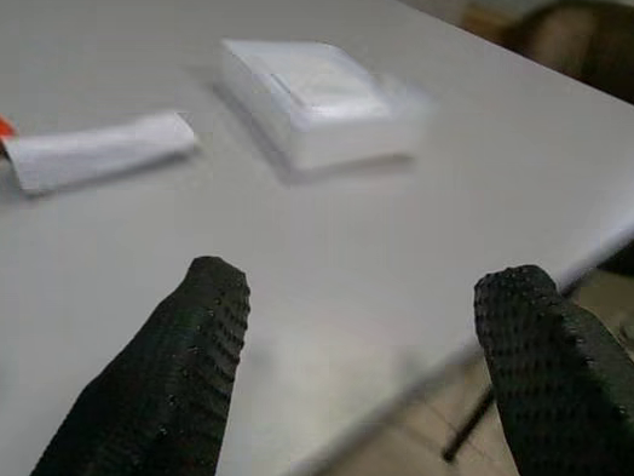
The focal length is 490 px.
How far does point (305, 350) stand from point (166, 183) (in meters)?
0.12

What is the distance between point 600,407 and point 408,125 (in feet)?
0.88

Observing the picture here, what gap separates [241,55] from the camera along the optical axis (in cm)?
33.9

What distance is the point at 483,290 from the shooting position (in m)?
0.10

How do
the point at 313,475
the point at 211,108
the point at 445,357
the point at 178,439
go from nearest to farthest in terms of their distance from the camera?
the point at 178,439 → the point at 313,475 → the point at 445,357 → the point at 211,108

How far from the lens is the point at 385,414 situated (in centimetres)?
17.8

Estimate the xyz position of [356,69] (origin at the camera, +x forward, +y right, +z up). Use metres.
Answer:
(0.361, 0.029, 0.124)

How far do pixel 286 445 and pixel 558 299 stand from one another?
10.9 centimetres

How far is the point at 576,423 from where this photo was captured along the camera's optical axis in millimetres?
65

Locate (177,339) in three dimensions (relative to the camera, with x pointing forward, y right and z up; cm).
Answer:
(7.0, -2.0, -1.5)

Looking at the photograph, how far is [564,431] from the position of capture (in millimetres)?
68

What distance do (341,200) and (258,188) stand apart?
0.155 ft

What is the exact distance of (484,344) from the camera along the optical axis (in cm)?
10.0

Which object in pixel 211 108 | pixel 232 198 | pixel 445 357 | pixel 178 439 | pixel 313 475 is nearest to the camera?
pixel 178 439

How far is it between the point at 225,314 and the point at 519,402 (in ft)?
0.17

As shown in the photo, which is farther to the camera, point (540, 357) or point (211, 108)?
point (211, 108)

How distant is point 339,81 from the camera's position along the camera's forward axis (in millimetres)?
328

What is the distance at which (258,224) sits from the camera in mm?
246

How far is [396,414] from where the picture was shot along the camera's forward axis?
0.597 ft

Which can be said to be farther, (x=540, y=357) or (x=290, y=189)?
(x=290, y=189)

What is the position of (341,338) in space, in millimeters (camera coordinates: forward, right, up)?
(199, 10, -41)

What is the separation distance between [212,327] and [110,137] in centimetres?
20.0

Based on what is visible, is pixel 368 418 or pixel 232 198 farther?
pixel 232 198
